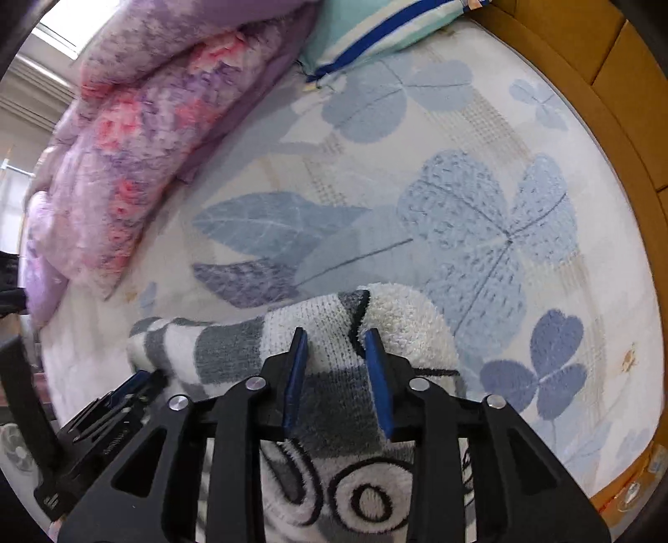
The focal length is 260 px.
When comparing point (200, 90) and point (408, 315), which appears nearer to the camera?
point (408, 315)

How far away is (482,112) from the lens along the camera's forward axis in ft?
0.77

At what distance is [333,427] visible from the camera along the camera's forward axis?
0.326 feet

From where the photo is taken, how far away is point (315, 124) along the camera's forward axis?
304 mm

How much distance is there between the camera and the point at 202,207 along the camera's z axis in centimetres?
34.4

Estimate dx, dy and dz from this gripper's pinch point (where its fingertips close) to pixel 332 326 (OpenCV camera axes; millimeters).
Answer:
(-2, -13, -16)

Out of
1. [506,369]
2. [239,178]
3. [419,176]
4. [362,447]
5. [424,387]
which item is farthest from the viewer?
[239,178]

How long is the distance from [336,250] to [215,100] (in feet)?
0.96

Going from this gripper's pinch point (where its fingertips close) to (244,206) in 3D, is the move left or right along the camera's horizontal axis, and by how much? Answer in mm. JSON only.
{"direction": "left", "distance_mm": 118}

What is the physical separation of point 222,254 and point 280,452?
0.28 m

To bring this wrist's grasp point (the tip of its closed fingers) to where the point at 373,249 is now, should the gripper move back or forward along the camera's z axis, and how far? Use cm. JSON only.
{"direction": "forward", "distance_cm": 13.9}

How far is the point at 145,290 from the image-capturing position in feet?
1.21

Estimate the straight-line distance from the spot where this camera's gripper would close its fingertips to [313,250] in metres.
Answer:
0.17

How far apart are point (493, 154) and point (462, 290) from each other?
0.16 metres

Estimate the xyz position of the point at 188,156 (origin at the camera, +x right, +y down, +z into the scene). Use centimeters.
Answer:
(-24.8, -19.8, 35.9)

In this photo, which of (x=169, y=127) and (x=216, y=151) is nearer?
(x=169, y=127)

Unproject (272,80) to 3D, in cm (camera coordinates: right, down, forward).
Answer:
(-10.1, -32.4, 33.7)

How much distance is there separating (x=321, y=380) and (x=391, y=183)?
230 millimetres

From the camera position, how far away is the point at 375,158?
277 millimetres

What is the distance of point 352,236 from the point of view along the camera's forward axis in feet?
0.91

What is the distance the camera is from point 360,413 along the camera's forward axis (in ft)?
0.33

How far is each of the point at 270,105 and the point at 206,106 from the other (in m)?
0.10

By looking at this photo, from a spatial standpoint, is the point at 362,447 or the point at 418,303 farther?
the point at 418,303

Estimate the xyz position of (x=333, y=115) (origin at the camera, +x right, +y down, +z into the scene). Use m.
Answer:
(0.001, -0.208, 0.297)

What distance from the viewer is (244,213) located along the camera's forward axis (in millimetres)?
321

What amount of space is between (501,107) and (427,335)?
316 mm

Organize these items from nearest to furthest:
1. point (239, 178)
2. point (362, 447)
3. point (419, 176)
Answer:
point (362, 447)
point (419, 176)
point (239, 178)
